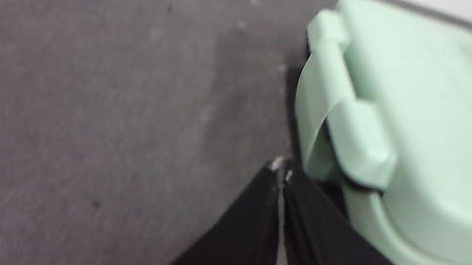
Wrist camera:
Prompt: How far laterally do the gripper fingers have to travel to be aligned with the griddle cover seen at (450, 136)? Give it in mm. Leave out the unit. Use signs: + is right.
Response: 96

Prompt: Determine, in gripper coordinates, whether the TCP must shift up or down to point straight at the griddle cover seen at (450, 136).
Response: down

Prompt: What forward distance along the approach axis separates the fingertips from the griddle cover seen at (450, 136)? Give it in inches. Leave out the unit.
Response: 4.7

